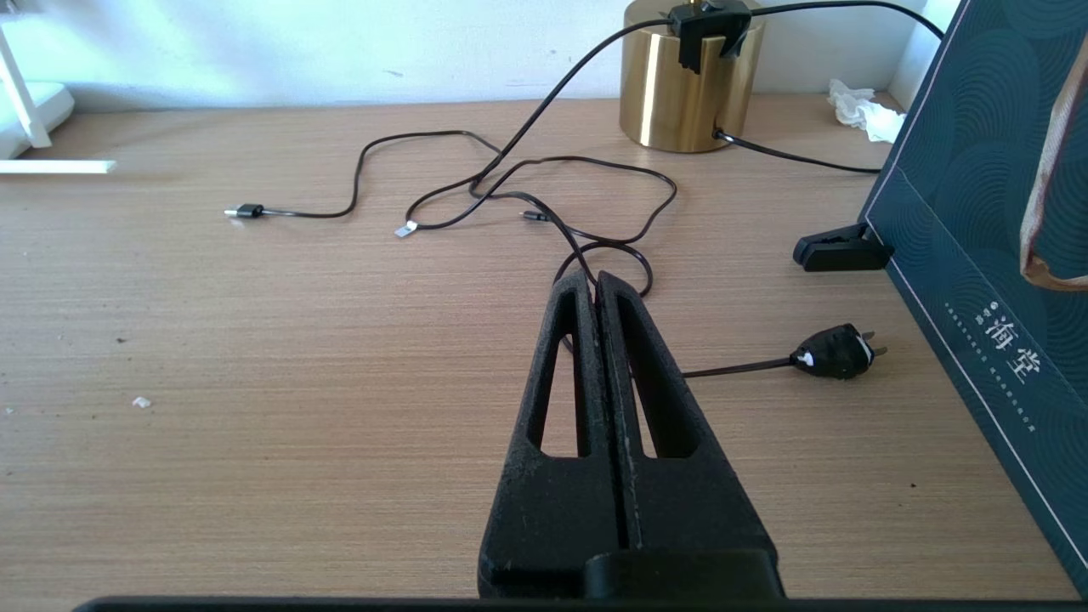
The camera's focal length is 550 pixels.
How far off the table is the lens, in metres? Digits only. 0.279
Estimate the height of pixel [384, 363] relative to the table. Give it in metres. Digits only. 0.000
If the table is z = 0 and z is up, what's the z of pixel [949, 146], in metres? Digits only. 0.096
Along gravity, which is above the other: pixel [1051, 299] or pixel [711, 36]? pixel [711, 36]
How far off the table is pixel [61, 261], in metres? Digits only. 0.000
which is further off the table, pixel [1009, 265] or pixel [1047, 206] pixel [1047, 206]
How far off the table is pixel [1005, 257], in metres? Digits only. 0.076
